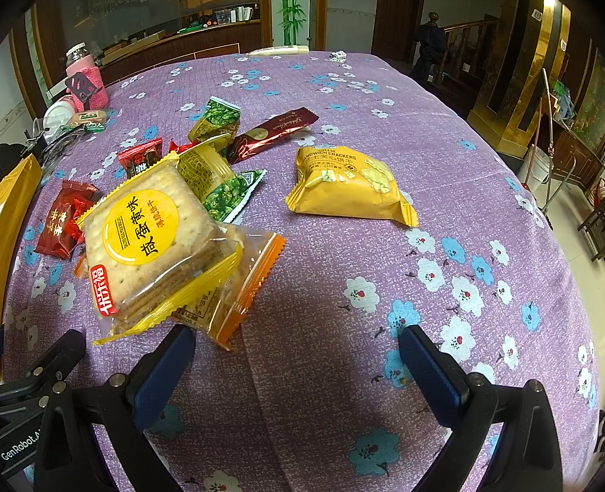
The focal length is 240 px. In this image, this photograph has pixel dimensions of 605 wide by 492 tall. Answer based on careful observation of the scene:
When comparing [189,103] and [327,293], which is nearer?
[327,293]

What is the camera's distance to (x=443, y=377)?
0.064 m

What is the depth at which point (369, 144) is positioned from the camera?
0.205 metres

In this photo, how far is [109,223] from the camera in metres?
0.099

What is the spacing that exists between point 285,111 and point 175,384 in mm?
266

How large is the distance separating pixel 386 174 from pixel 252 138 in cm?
11.4

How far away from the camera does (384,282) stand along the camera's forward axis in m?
0.127

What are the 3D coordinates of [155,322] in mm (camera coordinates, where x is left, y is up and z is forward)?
(61, -31, 83)

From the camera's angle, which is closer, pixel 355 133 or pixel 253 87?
pixel 355 133

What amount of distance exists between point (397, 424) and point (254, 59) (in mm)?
579

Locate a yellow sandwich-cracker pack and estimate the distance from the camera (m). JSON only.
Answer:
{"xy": [349, 186], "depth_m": 0.129}

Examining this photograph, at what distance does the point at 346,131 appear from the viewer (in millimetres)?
218

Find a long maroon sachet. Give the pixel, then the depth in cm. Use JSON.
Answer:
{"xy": [272, 132], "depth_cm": 18.8}

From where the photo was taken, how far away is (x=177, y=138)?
0.211 metres

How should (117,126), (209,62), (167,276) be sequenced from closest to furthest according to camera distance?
(167,276) → (117,126) → (209,62)

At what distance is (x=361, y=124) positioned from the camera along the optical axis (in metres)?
0.228

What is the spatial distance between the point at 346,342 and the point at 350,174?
89 mm

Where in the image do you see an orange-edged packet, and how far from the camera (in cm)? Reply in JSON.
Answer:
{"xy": [238, 290], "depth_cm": 11.2}

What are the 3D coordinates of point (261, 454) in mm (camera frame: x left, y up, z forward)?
(17, -89, 75)

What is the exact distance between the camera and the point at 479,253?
5.38 inches

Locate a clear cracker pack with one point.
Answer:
(147, 246)
